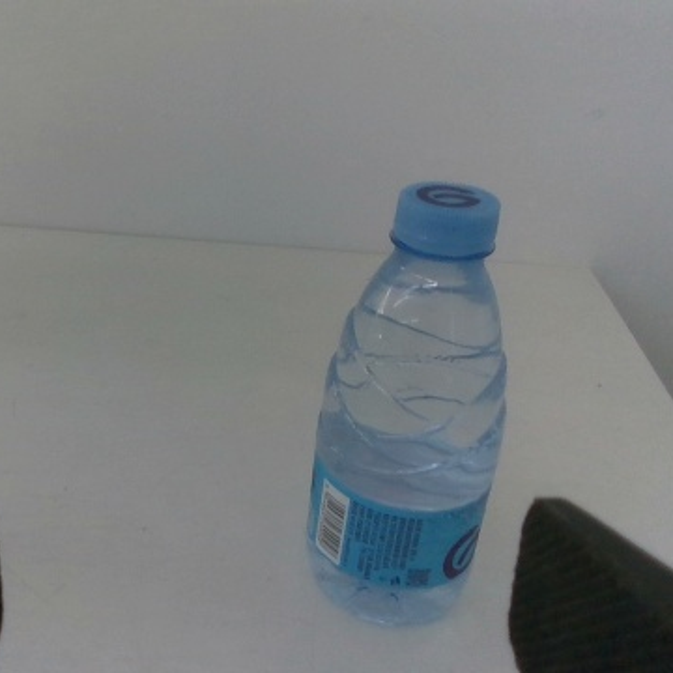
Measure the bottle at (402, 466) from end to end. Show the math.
Actual size: about 15.8 cm
Endpoints: (372, 619), (459, 185)
Size in the image = sqrt((459 - 372)^2 + (619 - 185)^2) = 443 px
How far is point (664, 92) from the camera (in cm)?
54.9
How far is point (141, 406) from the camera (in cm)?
43.6
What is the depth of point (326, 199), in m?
0.613
